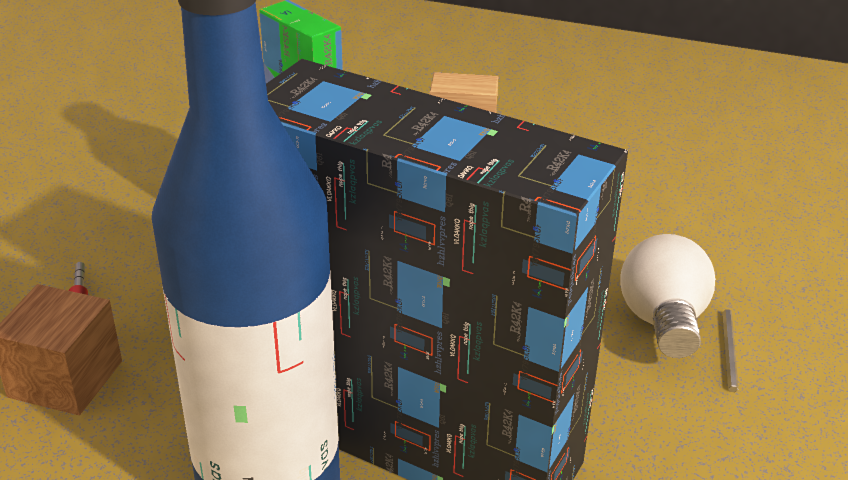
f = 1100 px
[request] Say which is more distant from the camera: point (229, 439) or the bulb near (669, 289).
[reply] The bulb near (669, 289)
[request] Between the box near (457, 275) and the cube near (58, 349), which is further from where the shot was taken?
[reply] The cube
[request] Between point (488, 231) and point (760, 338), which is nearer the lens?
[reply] Point (488, 231)
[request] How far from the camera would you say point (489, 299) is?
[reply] Around 49.6 cm
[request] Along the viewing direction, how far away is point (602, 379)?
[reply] Around 66.4 cm
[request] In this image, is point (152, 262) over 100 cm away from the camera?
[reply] No
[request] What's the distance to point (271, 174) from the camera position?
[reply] Around 44.9 cm
